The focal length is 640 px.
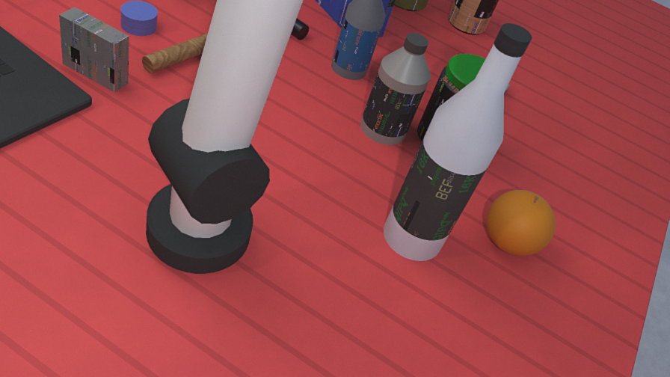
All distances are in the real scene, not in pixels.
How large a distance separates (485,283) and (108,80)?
1.800 feet

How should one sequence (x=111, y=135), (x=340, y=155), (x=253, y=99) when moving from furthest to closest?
(x=340, y=155)
(x=111, y=135)
(x=253, y=99)

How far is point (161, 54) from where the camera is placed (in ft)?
2.93

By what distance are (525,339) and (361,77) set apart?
476mm

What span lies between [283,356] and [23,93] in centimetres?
46.4

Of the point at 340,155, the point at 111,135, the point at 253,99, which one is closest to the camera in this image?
the point at 253,99

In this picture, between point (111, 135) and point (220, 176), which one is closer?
point (220, 176)

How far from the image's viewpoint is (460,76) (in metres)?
0.84

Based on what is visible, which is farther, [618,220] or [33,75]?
[618,220]

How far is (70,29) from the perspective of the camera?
2.689ft

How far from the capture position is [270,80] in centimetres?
56.5

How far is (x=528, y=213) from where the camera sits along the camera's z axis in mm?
772

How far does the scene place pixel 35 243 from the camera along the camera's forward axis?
0.67 meters

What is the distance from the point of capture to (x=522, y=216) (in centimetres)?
77.1

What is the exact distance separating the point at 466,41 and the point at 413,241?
55.4 cm

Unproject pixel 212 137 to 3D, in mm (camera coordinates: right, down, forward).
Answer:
(-111, -47, 584)

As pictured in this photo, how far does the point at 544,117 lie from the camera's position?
1.06m

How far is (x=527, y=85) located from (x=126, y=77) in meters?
0.67

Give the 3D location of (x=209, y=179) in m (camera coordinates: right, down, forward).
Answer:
(-0.115, -0.008, 0.587)

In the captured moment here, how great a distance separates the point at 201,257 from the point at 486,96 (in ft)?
1.09

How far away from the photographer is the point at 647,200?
0.97 metres

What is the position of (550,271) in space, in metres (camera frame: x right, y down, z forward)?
(0.275, 0.106, 0.818)

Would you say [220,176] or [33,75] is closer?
[220,176]
